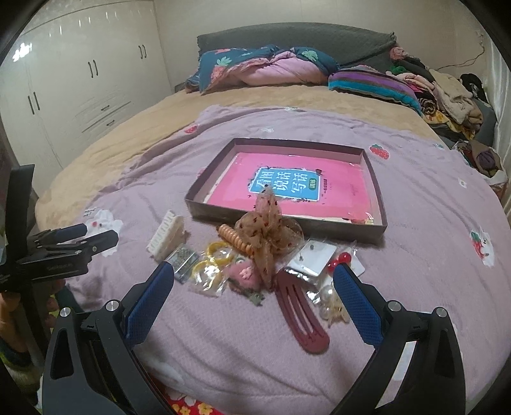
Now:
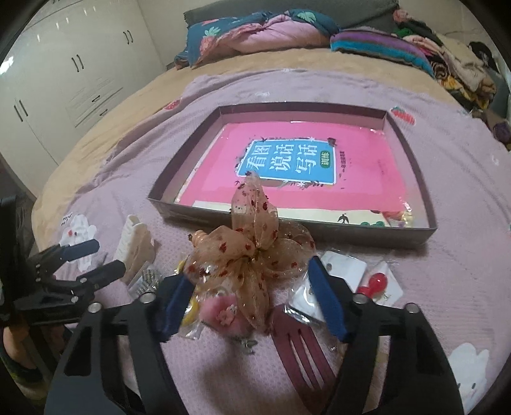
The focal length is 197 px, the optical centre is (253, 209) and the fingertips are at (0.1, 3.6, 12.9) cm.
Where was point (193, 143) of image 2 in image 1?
[215, 164]
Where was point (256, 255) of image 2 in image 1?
[267, 236]
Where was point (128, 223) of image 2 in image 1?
[169, 215]
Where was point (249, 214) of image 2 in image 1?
[265, 208]
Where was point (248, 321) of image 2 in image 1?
[261, 276]
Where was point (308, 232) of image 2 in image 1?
[299, 225]
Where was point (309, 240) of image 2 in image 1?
[300, 230]
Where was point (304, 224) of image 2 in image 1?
[297, 219]
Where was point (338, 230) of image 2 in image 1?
[319, 224]
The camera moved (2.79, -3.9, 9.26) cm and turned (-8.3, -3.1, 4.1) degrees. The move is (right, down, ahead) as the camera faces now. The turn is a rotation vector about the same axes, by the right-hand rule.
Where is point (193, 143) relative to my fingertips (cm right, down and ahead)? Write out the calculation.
Same point in image 1: (215, 164)
Lens distortion: too large to triangulate
Depth ≈ 28.1 cm
Right of the camera ≈ -9.3 cm
Down from the camera ≈ -10.2 cm
Offset = (right, down, depth) − fingertips = (-9.3, -10.2, 28.1) − (0.1, 3.6, 12.9) = (-9.4, -13.8, 15.2) cm
Is that point where the fingertips would close? no
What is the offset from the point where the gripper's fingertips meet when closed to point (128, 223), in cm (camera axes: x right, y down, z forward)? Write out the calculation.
Same point in image 1: (169, 215)
Lens distortion: too large to triangulate
Depth ≈ 18.7 cm
Right of the camera ≈ -13.9 cm
Down from the camera ≈ 1.6 cm
Offset = (right, down, depth) − fingertips = (-13.9, 1.6, 18.7) − (0.1, 3.6, 12.9) = (-14.0, -2.0, 5.8) cm
Is that point where the fingertips would close? no
